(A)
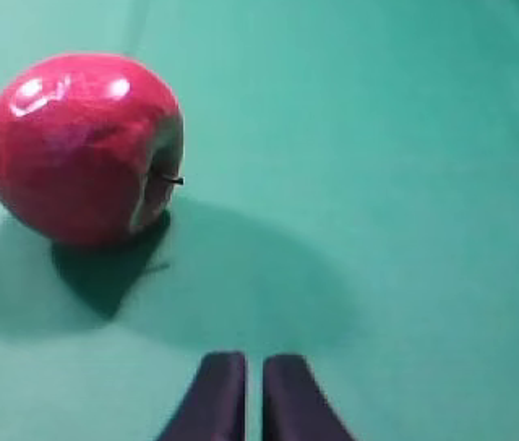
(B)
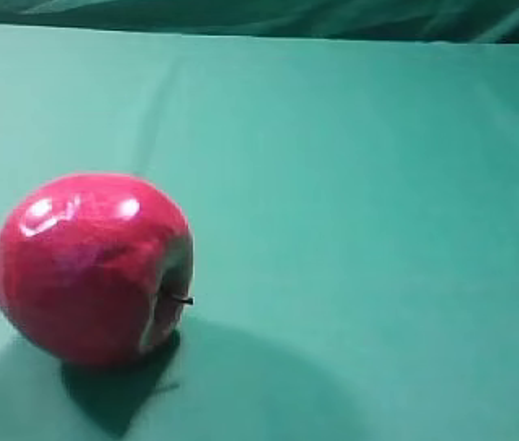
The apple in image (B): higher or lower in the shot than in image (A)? lower
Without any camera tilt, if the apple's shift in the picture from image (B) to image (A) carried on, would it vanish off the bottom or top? top
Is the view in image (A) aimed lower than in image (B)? yes
